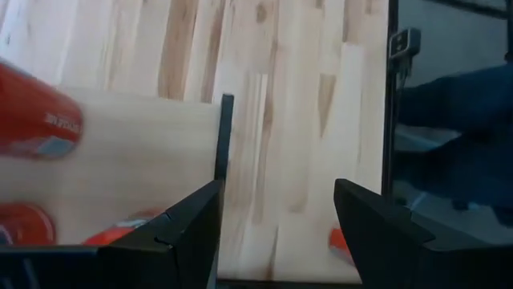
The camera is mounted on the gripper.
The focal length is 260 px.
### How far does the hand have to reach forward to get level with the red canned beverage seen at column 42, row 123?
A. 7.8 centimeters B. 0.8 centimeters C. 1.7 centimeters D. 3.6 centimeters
A

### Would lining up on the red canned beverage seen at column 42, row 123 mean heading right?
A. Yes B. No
B

